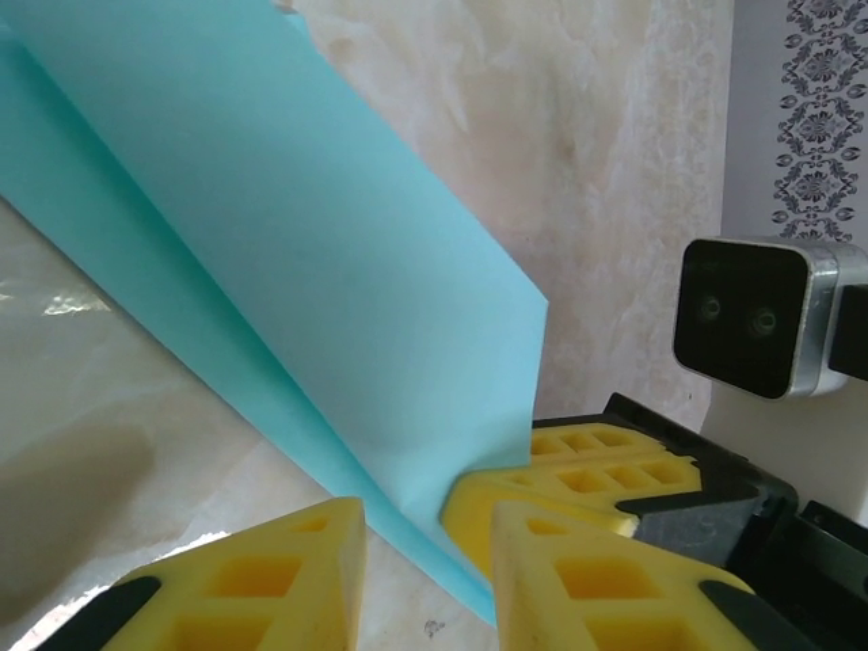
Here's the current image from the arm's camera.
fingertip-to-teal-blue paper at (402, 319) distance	3.7cm
